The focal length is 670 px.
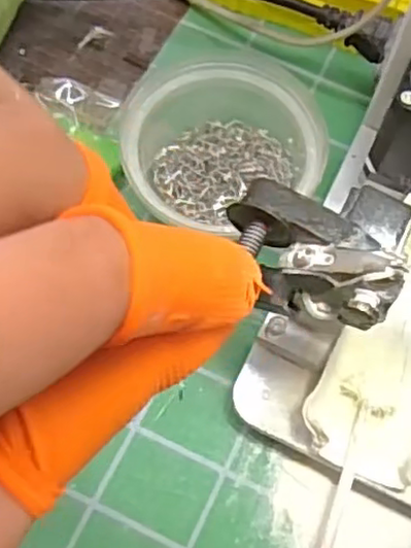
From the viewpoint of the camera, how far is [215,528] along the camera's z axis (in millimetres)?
310

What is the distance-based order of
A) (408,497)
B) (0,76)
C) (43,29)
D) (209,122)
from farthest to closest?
(43,29) > (209,122) > (408,497) > (0,76)

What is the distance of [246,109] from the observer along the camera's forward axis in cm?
37.5

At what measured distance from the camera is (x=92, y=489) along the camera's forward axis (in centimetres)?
31.3

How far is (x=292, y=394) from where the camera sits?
1.019 ft

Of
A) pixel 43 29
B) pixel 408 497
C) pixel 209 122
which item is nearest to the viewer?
pixel 408 497

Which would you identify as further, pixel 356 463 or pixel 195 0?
pixel 195 0

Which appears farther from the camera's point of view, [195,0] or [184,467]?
[195,0]

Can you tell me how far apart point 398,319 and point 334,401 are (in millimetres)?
54

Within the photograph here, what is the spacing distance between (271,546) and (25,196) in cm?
25.0

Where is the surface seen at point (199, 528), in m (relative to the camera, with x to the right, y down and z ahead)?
(-0.003, 0.116, 0.310)

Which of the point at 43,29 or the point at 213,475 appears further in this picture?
the point at 43,29

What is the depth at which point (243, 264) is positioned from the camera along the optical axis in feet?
0.448

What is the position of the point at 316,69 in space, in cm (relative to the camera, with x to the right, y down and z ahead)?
(6.8, -12.5, 40.8)

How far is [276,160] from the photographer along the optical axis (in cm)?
35.4

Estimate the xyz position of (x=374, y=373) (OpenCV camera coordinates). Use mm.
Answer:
(79, 46, 311)

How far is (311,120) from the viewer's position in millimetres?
332

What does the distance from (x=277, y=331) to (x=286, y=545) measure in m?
0.098

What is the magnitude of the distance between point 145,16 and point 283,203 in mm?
248

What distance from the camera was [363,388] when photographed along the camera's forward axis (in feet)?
1.001

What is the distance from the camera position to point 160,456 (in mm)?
320

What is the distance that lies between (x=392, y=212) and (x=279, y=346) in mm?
103
